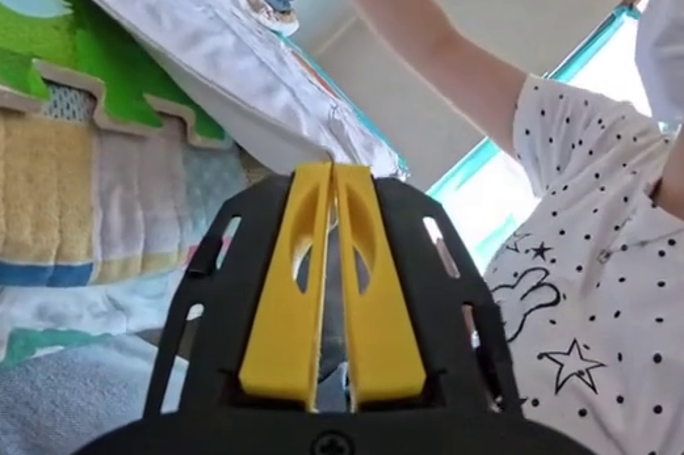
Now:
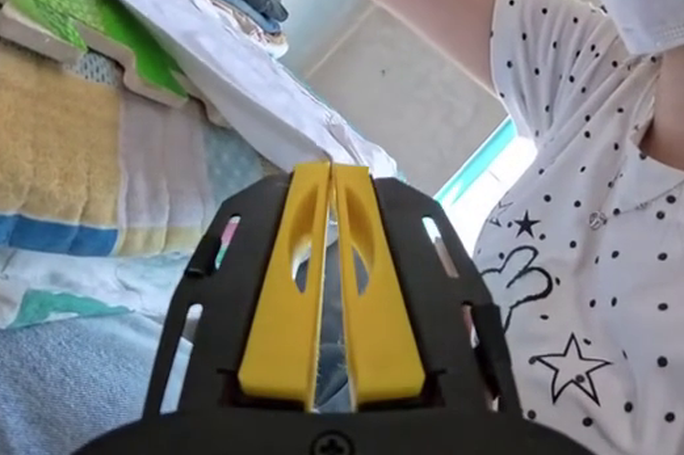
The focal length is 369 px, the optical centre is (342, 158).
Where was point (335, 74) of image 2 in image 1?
[348, 50]
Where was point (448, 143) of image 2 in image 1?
[457, 128]
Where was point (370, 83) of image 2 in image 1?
[383, 61]
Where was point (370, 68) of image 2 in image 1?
[384, 47]
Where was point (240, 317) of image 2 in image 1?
on the gripper
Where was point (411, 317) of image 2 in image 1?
on the gripper
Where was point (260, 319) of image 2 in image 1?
on the gripper
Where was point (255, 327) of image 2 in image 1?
on the gripper
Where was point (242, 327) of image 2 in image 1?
on the gripper
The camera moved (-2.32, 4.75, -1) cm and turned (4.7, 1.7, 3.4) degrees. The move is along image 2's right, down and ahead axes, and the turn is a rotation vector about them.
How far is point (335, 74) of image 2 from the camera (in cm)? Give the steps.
Match in image 1: (348, 50)
Lens distortion: small
Without the rotation = (348, 50) rotated by (-4.7, -1.7, -3.4) degrees = (332, 82)
Disparity in y = 82 - 74 = 8 px, too small to triangulate
Depth: about 227.3 cm
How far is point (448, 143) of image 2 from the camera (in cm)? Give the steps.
Match in image 1: (457, 128)
Lens distortion: small
Without the rotation = (457, 128) rotated by (-4.7, -1.7, -3.4) degrees = (444, 152)
Disparity in y = 152 - 143 = 9 px, too small to triangulate
Depth: about 202.5 cm
